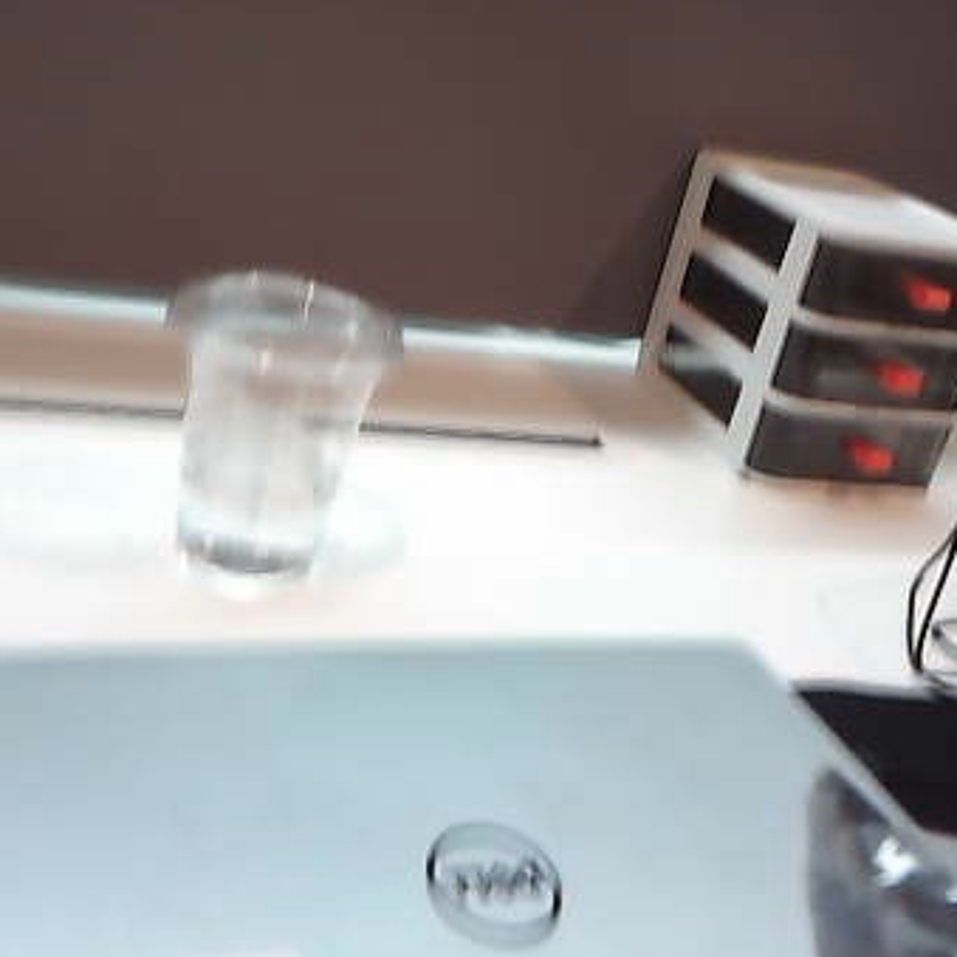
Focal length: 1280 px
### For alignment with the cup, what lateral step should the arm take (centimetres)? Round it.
left by 5 cm

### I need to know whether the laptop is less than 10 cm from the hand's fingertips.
no

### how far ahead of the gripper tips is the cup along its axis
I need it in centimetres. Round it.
34 cm

